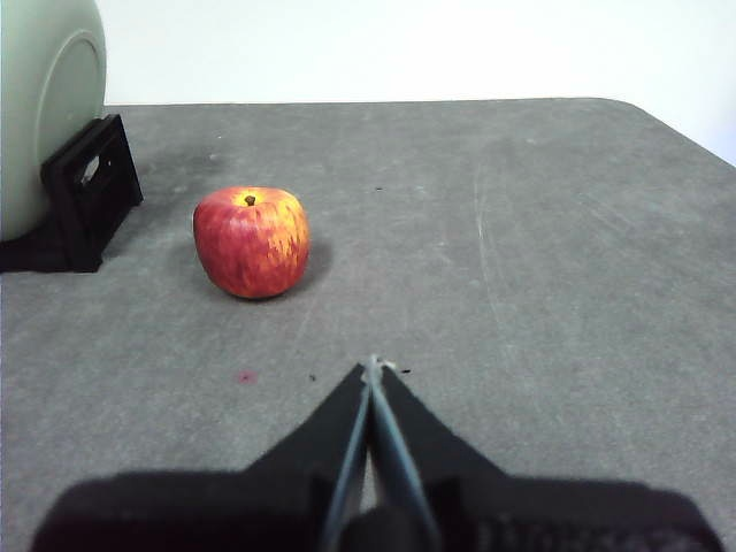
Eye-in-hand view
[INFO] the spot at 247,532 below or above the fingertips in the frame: below
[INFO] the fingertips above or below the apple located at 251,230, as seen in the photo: below
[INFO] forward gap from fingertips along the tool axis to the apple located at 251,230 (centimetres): 18.5
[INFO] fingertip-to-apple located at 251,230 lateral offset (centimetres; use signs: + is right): -7.5
